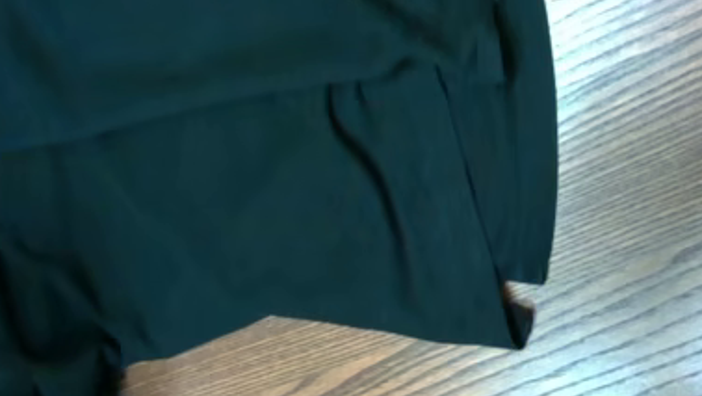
Input: What is the true 3D distance from the spot at [613, 274] to the spot at [51, 80]?
Output: 13.4in.
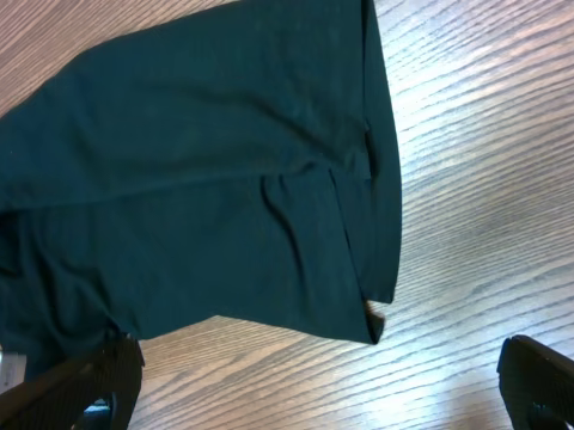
Input: What is the true 3D distance from the spot at [219, 312] to the spot at [163, 256]?
Output: 3.1in.
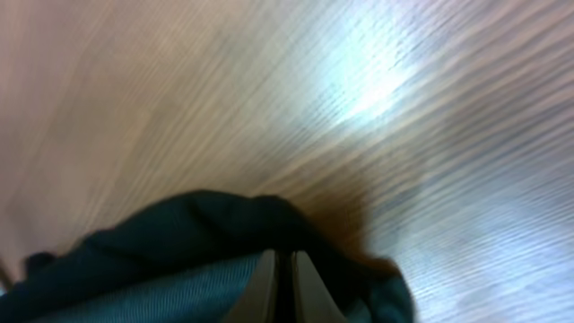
Input: What is the true 3D distance from the spot at [103, 245] to the spot at [182, 17]?
Output: 11.2in.
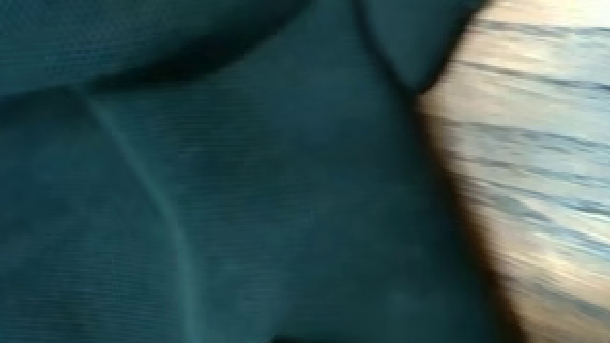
Input: What is the true 3D distance from the spot at [571, 224] to the spot at [259, 275]?
Output: 1.9in.
